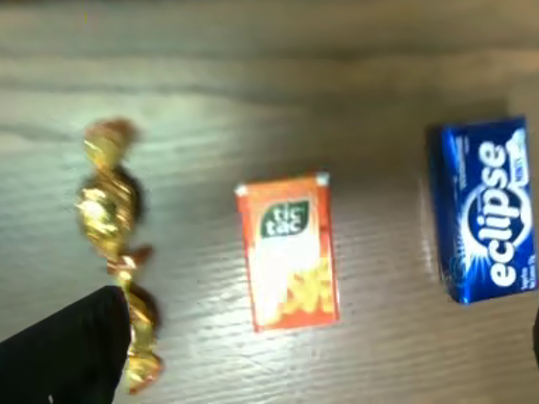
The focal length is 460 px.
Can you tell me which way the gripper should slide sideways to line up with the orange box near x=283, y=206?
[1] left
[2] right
1
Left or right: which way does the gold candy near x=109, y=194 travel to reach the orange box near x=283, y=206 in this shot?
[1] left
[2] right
2
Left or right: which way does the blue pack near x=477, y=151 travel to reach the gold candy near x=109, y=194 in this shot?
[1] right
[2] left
2
